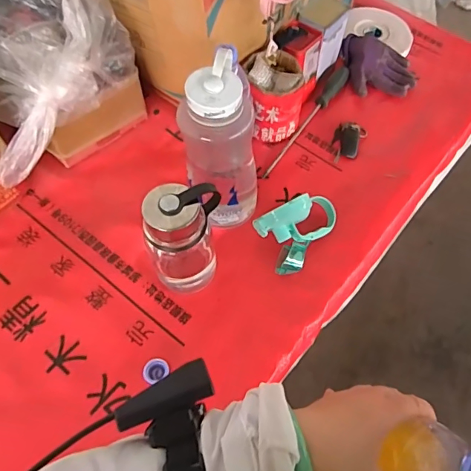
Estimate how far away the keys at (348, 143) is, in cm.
78.0
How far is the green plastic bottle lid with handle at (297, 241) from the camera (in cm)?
64.7
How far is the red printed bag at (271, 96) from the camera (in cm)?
74.2
